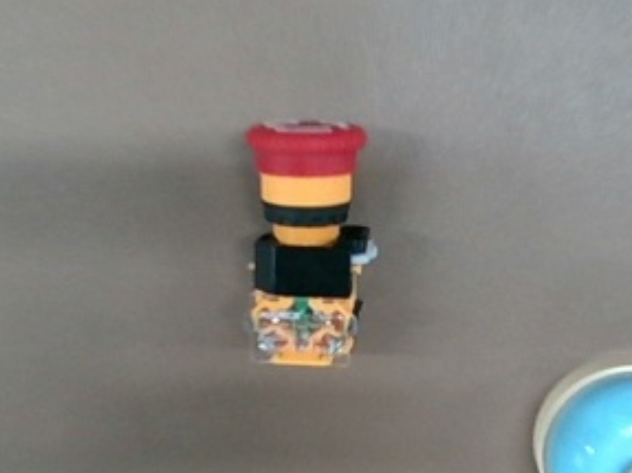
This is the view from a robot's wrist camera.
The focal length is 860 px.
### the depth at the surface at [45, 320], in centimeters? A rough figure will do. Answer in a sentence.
Seen from the camera, the surface at [45, 320] lies at a depth of 32 centimeters.

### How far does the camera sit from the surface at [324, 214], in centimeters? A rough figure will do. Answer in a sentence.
Relative to the camera, the surface at [324, 214] sits at a depth of 27 centimeters.

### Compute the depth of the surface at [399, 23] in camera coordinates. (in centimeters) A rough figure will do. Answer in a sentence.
The camera sees the surface at [399, 23] at a depth of 28 centimeters.

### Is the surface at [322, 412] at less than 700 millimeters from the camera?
Yes.

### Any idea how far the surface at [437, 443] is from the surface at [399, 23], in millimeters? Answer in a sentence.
The real-world distance between the surface at [437, 443] and the surface at [399, 23] is approximately 148 millimeters.

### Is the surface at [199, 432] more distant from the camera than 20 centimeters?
Yes.

